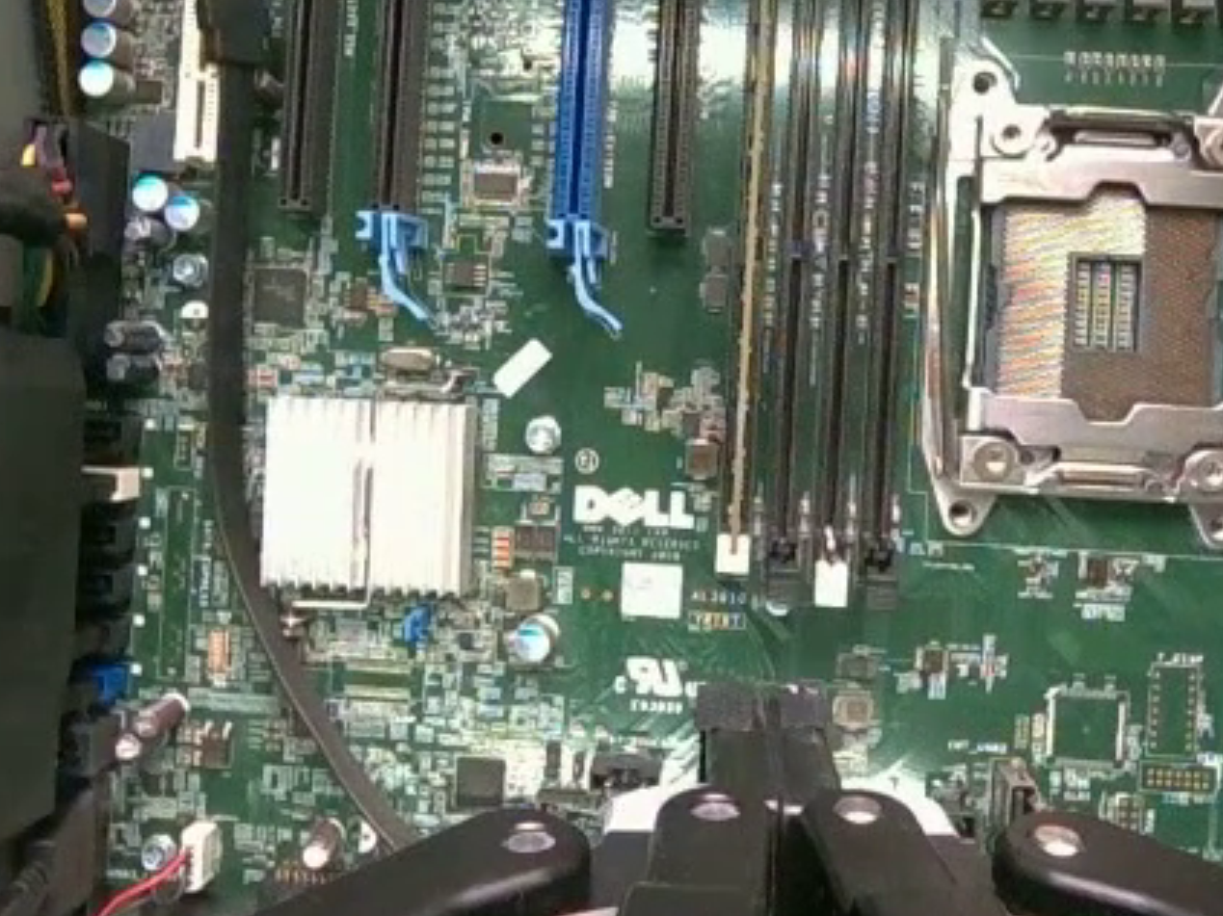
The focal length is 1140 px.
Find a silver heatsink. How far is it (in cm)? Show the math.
Pixel: (368, 481)
Edges: (263, 496), (468, 502)
Size in the image = sqrt((468 - 263)^2 + (502 - 496)^2) = 205 px
Real size ≈ 4.5 cm
Depth = focal length * real size / size in the image = 1140 * 4.5 / 205 = 25.0 cm
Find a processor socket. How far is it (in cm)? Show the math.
Pixel: (1108, 238)
Edges: (1097, 495), (1115, 109)
Size in the image = sqrt((1115 - 1097)^2 + (495 - 109)^2) = 386 px
Real size ≈ 8.3 cm
Depth = focal length * real size / size in the image = 1140 * 8.3 / 386 = 24.5 cm
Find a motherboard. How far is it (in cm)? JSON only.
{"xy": [813, 252], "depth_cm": 24.9}
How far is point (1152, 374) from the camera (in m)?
0.244
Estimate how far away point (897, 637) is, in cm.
24.9
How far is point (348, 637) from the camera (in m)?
0.253
